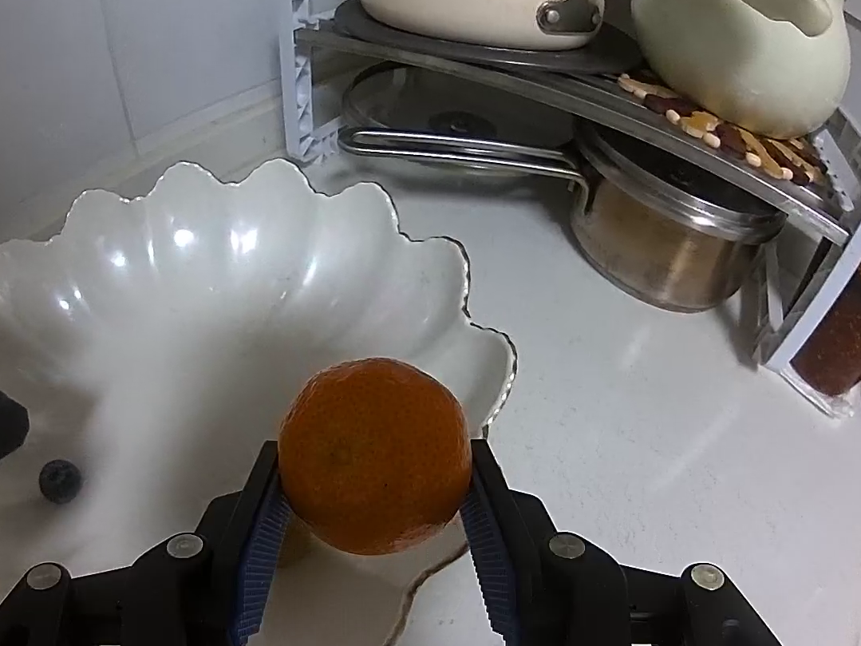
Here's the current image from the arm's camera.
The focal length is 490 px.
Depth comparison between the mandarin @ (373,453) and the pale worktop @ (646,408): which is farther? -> It would be the pale worktop.
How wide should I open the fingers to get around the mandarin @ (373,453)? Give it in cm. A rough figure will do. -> Looks like 4 centimetres.
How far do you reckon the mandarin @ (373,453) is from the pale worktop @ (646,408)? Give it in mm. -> roughly 219 millimetres
